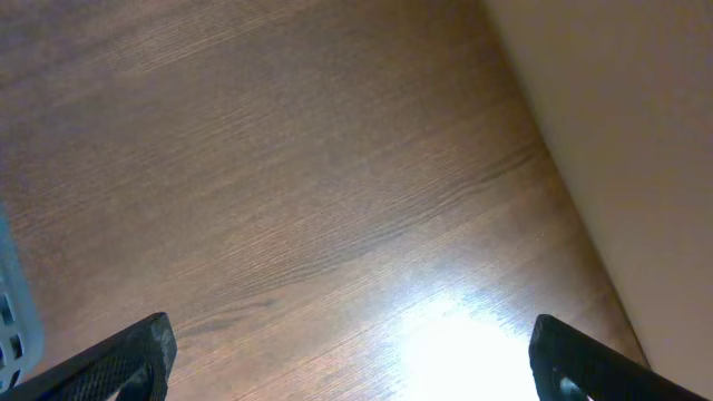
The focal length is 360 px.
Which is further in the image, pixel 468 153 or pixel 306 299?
pixel 468 153

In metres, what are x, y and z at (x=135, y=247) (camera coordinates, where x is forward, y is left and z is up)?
(0.365, 0.221, -0.049)

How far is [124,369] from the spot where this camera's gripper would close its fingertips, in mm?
52

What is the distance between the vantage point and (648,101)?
1.028ft

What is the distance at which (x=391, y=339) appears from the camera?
405 mm

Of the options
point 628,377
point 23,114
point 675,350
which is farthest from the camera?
point 675,350

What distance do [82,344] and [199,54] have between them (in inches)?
12.50

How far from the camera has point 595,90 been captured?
1.166ft

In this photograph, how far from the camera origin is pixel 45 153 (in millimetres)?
355

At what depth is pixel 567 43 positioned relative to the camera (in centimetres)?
36.1

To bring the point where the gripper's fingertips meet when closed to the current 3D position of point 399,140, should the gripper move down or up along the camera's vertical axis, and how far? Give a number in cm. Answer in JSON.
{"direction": "up", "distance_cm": 10.2}

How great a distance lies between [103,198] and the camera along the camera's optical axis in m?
0.36

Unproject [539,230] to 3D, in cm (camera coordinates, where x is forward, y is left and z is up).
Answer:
(44.0, -22.8, -3.8)

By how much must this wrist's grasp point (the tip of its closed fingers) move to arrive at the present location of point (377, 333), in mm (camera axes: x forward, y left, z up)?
(307, -27, -115)

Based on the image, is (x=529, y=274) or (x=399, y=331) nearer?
(x=399, y=331)

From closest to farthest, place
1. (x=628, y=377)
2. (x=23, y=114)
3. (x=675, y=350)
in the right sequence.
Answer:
(x=628, y=377) → (x=23, y=114) → (x=675, y=350)

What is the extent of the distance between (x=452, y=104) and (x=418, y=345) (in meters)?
0.28

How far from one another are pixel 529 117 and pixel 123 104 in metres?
0.46

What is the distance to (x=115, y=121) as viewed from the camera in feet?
1.20

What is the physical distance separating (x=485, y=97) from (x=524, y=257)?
0.653 ft

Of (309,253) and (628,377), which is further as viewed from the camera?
(309,253)

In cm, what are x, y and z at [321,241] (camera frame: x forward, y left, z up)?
(39.5, 3.5, -4.6)

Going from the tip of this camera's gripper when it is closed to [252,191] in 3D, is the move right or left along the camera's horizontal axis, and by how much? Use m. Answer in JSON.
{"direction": "left", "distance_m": 0.107}

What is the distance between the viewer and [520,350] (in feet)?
1.41

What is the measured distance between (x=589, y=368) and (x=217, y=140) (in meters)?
0.38

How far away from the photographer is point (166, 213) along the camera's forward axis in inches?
14.60

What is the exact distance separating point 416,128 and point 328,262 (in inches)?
7.17
